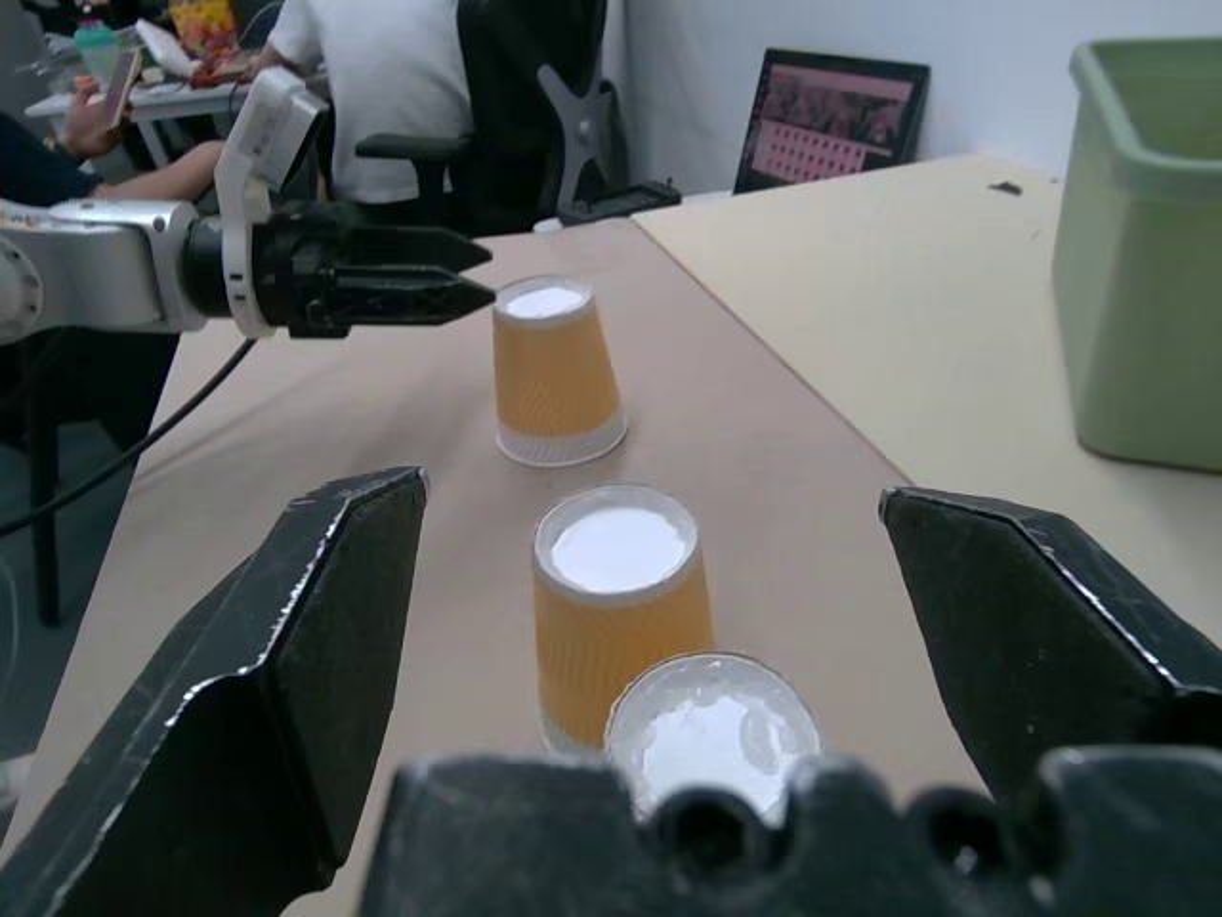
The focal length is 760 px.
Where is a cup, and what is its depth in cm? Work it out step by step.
Position in the image: (562, 415)
Endpoints: (557, 277), (563, 464)
Size in pixels = sqrt((563 - 557)^2 + (464 - 277)^2) = 187 px
Real size: about 9.9 cm
Depth = focal length * real size / size in pixels = 760 * 9.9 / 187 = 40.2 cm
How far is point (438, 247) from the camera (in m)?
0.432
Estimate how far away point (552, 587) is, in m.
0.229
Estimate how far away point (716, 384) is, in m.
0.474
